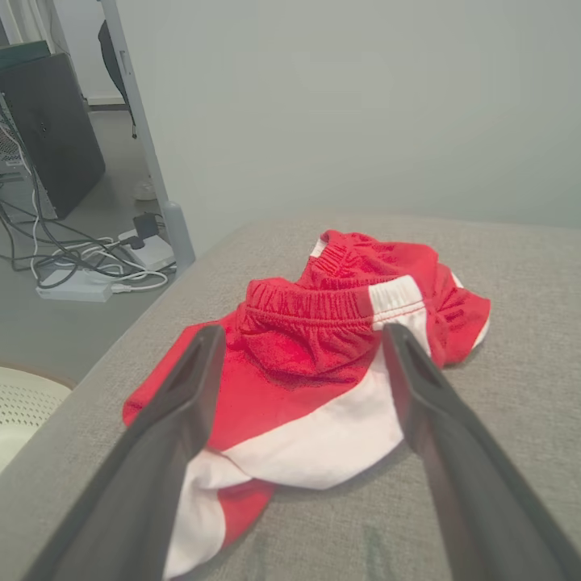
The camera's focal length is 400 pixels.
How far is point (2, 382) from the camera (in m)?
0.63
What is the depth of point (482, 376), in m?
0.22
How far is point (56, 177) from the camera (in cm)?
137.4
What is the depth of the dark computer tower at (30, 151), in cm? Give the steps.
Actual size ≈ 45.9 cm
Edge pixels: (3, 69), (53, 218)
Apparent size = √((53 − 3)² + (218 − 69)²) = 157 px
Distance = focal length × actual size ÷ apparent size = 400 × 45.9 ÷ 157 = 116.9 cm
